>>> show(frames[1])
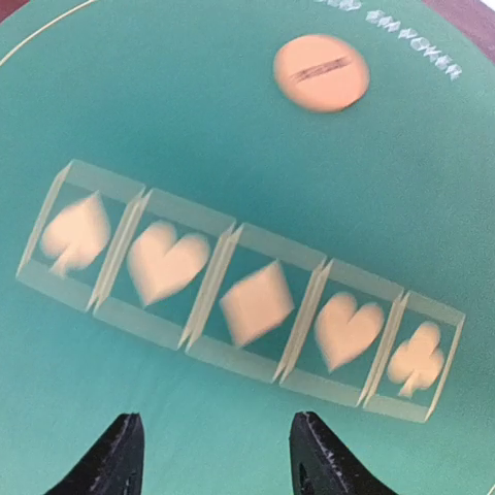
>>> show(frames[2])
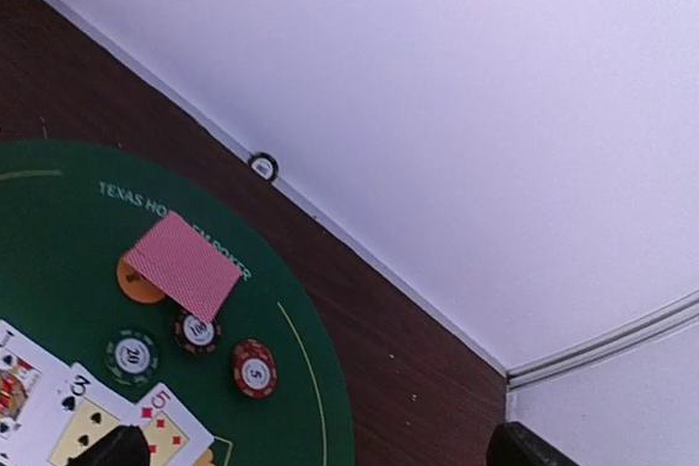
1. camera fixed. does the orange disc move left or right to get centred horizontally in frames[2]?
Right
